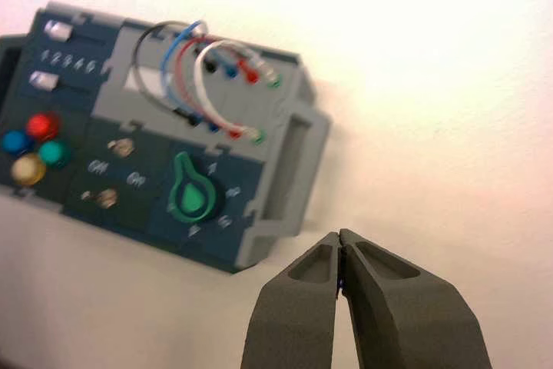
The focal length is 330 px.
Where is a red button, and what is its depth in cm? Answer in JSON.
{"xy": [43, 126], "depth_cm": 33.8}
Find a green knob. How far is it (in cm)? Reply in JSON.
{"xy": [192, 195], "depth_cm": 29.4}
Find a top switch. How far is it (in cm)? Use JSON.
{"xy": [57, 28], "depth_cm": 34.3}
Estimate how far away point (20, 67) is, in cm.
35.9
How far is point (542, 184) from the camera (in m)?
0.350
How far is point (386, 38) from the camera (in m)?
0.390
